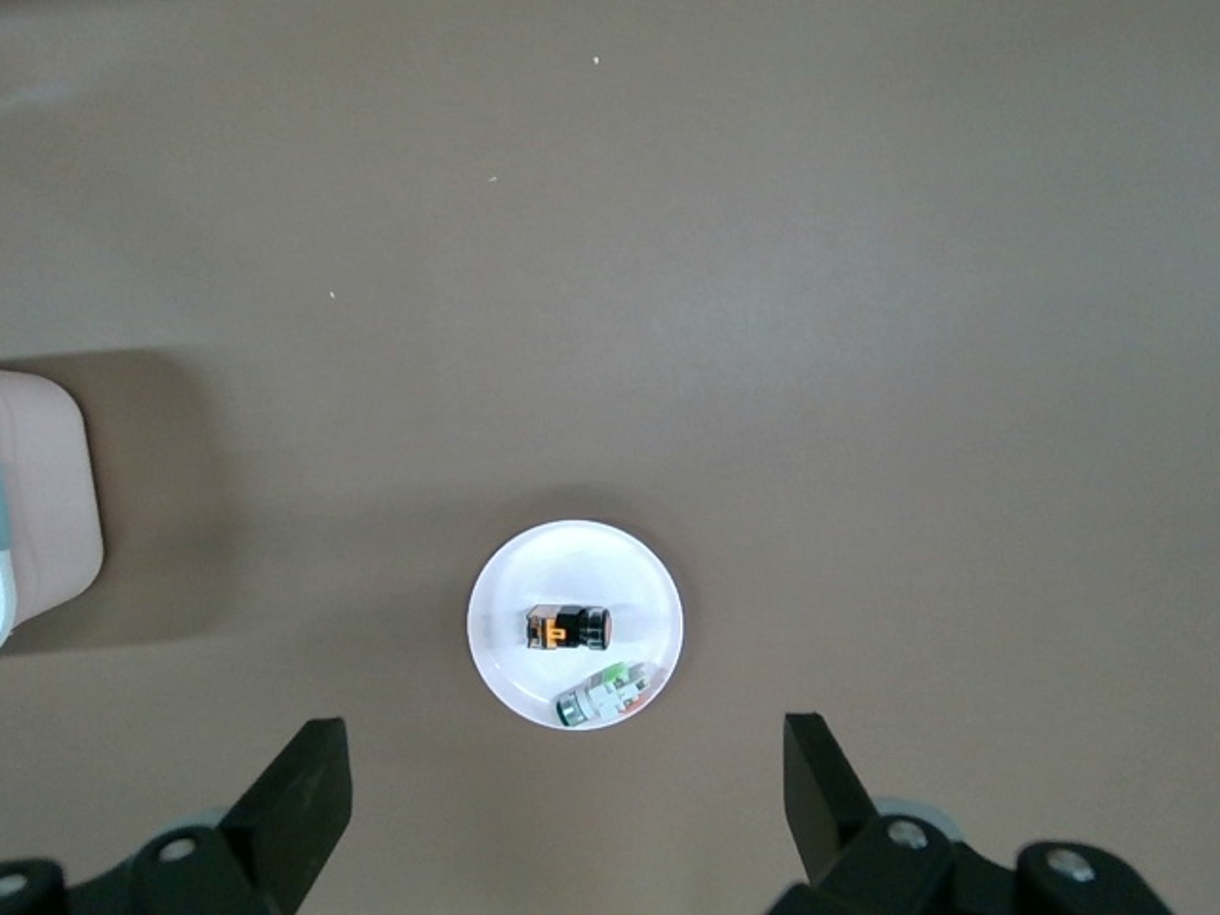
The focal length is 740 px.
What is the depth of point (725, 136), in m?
0.61
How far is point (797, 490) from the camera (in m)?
0.63
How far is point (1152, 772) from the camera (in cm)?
65.0
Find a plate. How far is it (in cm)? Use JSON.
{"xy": [586, 563], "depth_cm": 63.9}
